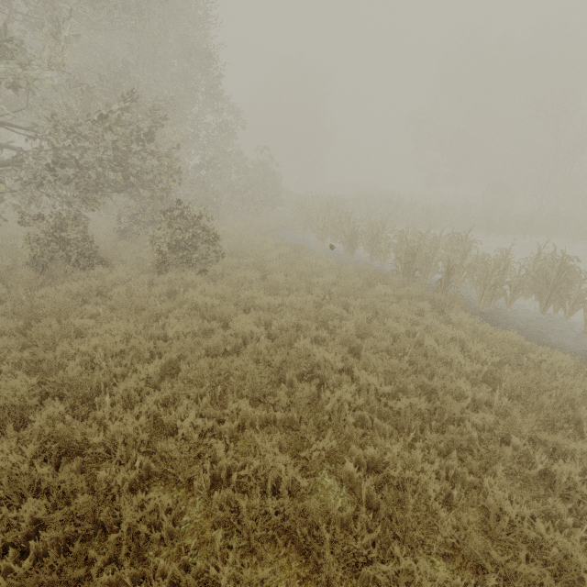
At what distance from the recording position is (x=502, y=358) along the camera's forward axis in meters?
5.65

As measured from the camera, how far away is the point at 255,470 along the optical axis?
371cm

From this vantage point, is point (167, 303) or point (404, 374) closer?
point (404, 374)

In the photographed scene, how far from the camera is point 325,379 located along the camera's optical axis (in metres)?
5.50

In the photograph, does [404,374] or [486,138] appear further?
[486,138]

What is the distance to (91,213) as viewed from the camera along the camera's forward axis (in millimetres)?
17781

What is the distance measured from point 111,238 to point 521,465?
52.4 ft

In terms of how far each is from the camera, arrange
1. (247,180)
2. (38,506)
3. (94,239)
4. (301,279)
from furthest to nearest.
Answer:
(247,180)
(94,239)
(301,279)
(38,506)

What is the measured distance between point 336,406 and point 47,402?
14.3 ft

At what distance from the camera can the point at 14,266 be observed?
9211 mm

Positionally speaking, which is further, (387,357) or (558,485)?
(387,357)

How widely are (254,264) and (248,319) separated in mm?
3855

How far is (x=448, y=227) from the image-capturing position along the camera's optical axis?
72.2 feet

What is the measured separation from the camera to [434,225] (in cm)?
1978

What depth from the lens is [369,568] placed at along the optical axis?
9.20 feet

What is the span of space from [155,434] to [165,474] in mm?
955

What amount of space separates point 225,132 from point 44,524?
739 inches

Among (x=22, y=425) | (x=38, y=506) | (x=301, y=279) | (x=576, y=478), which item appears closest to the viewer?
(x=38, y=506)

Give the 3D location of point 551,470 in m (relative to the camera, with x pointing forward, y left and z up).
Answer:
(3.69, -3.25, -2.22)

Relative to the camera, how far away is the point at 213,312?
7.40 meters

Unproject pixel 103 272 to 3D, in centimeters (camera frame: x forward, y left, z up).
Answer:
(896, 581, 63)
